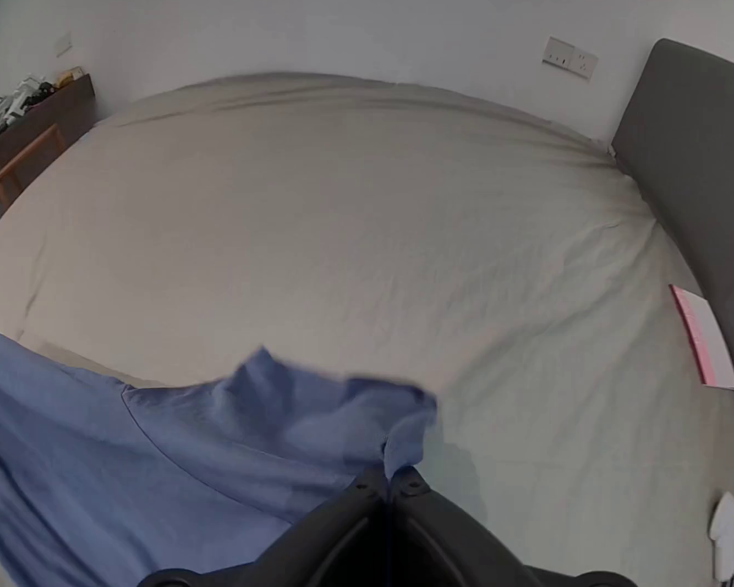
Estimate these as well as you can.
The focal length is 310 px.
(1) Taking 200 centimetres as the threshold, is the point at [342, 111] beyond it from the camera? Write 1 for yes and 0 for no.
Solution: 0
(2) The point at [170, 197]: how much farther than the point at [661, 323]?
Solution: Approx. 11.9 centimetres
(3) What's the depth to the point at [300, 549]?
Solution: Approx. 5.4 centimetres
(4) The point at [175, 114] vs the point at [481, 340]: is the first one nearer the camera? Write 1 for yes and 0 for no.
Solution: 0
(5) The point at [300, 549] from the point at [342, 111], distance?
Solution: Approx. 82.0 centimetres
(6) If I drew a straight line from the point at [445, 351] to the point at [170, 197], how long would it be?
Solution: Approx. 50.6 centimetres
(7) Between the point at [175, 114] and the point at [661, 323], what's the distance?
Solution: Approx. 129.5 centimetres
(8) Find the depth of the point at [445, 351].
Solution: Approx. 30.4 centimetres
